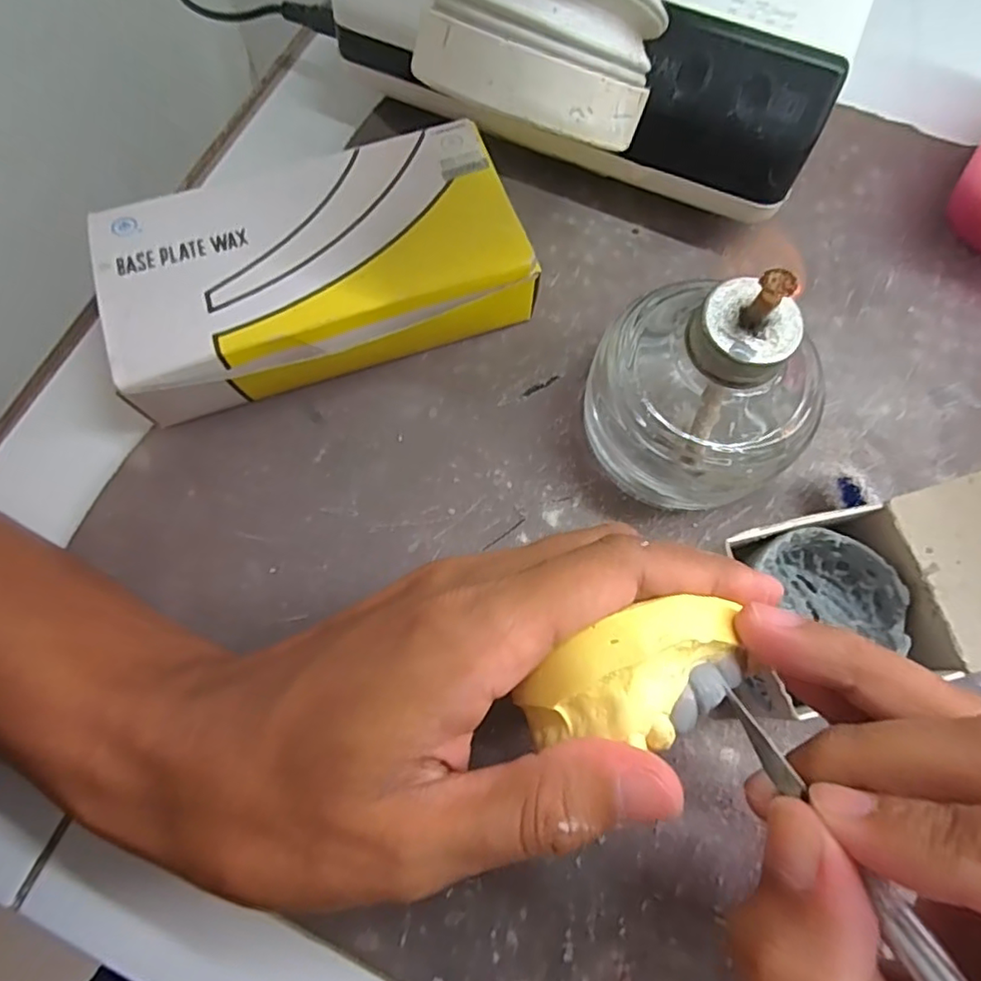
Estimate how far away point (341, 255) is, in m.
0.21
